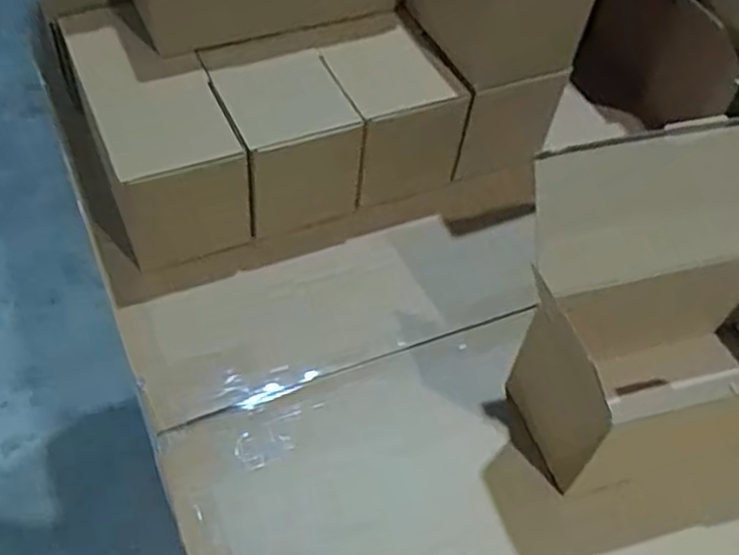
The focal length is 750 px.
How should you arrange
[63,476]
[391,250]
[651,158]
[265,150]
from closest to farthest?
[651,158] → [265,150] → [391,250] → [63,476]

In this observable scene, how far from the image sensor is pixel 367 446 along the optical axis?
501mm

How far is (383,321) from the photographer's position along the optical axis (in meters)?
0.56

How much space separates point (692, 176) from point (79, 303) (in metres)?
1.20

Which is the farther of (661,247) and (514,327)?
(514,327)

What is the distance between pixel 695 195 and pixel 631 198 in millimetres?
43

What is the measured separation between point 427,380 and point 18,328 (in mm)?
1059

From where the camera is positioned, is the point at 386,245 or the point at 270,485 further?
the point at 386,245

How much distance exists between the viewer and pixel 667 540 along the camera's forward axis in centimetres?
47.8

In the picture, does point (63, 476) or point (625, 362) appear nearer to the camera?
point (625, 362)

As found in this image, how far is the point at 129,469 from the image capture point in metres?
1.18

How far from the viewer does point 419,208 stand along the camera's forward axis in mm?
662

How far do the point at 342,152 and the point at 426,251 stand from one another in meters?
0.10

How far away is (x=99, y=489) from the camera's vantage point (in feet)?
3.87

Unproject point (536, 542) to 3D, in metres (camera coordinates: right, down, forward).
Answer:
(0.108, 0.172, 0.491)

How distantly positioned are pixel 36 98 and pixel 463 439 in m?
1.49

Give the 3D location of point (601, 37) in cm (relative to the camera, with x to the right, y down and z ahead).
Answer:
(23.2, -24.1, 78.8)

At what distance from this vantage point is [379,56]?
2.025ft

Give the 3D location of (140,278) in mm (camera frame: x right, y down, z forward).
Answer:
(-173, 1, 557)

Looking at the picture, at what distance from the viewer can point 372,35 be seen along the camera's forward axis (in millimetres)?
639

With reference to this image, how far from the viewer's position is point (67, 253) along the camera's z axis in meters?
1.46

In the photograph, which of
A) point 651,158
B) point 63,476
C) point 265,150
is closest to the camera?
point 651,158

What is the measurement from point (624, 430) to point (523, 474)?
0.07 m
